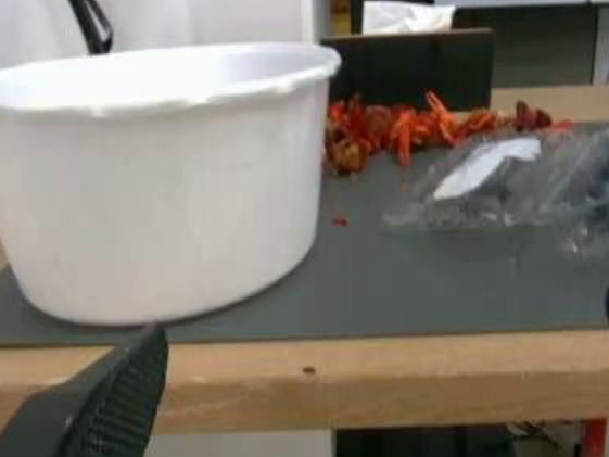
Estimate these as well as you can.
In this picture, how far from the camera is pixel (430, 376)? 239mm or so.
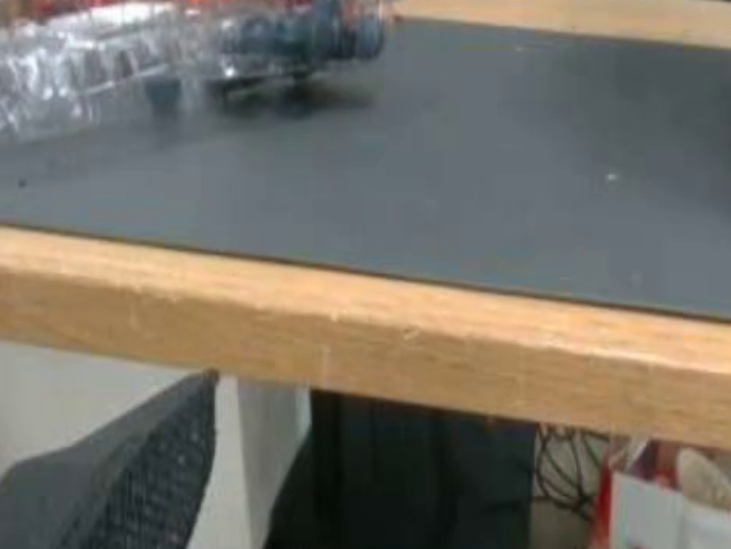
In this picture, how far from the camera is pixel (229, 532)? 1216mm or so.
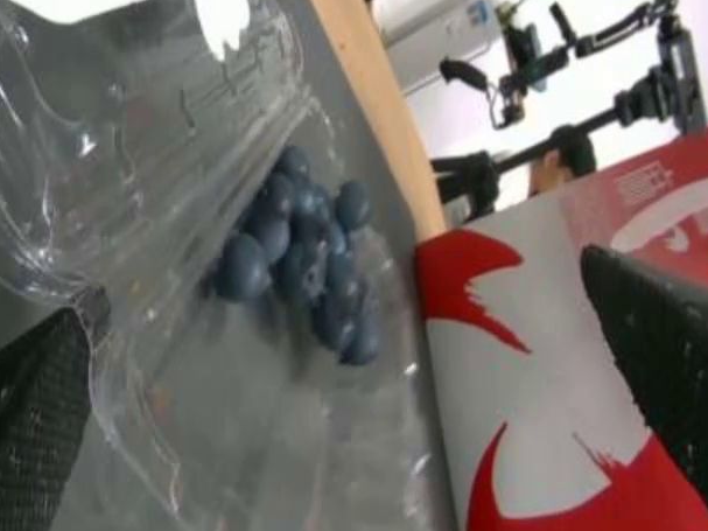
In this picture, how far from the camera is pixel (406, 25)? 3125mm or so.
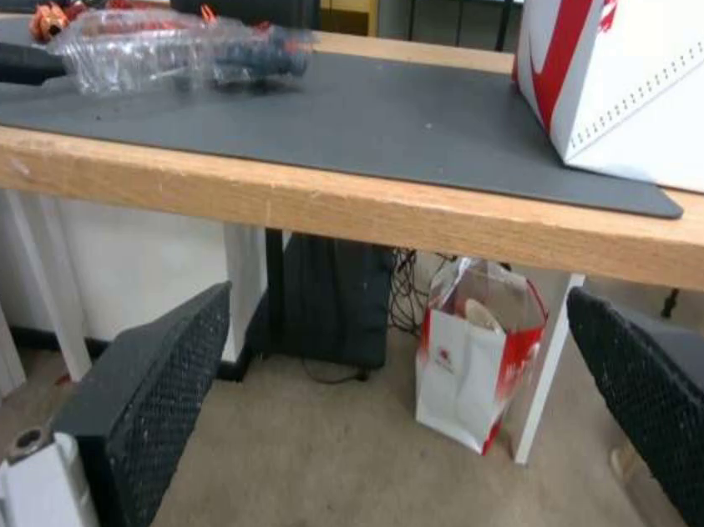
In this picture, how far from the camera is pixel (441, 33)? 2642mm or so.
